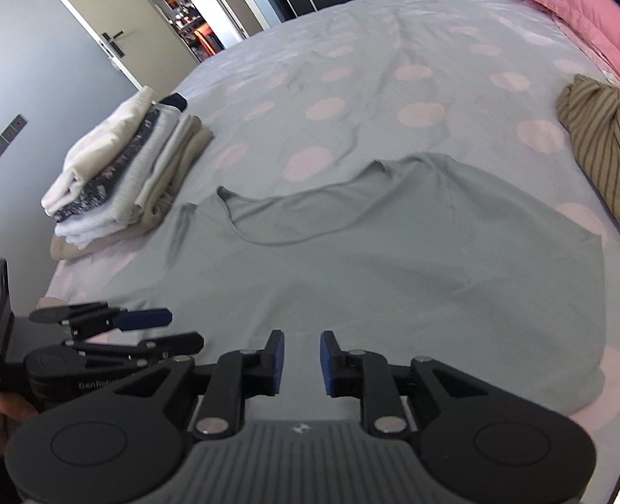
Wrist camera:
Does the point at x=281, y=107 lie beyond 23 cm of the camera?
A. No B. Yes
B.
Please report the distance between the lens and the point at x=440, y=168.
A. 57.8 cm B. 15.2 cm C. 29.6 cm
C.
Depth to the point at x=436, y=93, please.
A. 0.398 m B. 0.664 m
A.
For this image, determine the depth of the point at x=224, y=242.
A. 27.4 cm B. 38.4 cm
B.
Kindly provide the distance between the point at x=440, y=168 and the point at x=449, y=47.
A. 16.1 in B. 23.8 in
A.
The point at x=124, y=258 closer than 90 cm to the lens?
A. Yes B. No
A.
